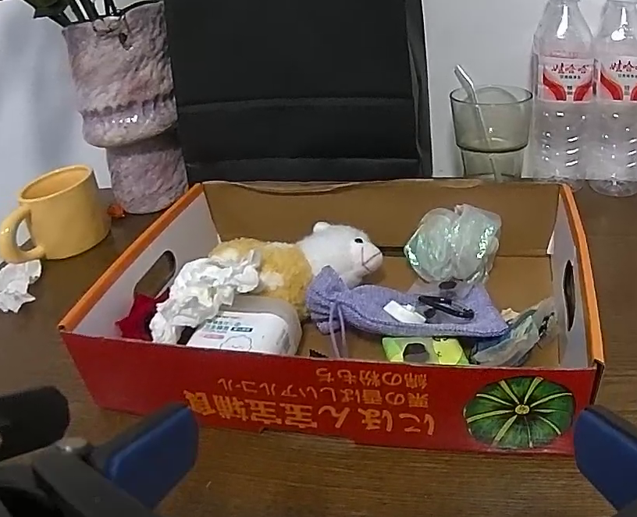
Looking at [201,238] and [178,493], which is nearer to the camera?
[178,493]

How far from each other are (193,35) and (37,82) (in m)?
0.365

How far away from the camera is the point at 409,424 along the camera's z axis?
0.309m

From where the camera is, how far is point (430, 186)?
18.68 inches

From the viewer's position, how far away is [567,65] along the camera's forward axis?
0.514 meters

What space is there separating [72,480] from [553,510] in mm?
269

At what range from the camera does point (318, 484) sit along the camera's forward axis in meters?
0.313

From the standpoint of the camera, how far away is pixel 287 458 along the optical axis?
334 millimetres

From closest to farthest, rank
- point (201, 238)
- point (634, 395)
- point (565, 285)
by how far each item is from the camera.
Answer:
point (634, 395)
point (565, 285)
point (201, 238)

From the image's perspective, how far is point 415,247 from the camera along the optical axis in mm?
465

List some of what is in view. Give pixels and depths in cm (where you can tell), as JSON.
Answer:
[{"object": "glass", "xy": [487, 130]}, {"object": "orange-red cardboard box", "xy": [324, 401], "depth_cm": 31.7}, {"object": "purple pouch", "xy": [359, 309], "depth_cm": 38.3}, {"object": "plush sheep", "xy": [335, 249], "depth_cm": 44.5}]

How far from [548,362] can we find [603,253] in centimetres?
17.0

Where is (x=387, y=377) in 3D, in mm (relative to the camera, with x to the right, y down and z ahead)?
(35, 61, 292)

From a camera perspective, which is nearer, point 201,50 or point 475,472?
point 475,472

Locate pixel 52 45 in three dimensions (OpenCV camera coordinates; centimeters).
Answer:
(-38.6, -30.1, 73.1)

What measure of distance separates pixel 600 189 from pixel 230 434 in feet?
1.528

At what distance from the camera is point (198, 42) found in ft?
1.821

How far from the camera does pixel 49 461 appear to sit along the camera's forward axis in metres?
0.082
